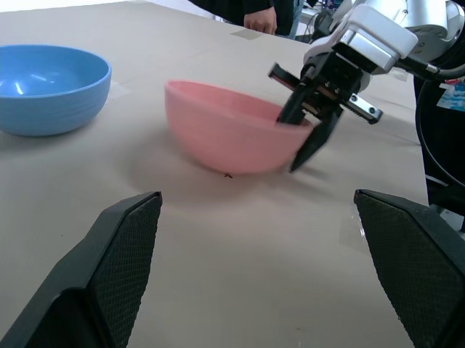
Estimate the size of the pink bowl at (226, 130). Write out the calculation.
Real span ≈ 11.3 cm
Opposite edges: (167, 113), (296, 152)
Span in pixels = √((296 - 167)² + (152 - 113)²) = 135 px
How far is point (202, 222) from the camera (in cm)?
21.7
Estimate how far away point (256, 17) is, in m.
0.870
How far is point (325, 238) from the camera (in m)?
0.222
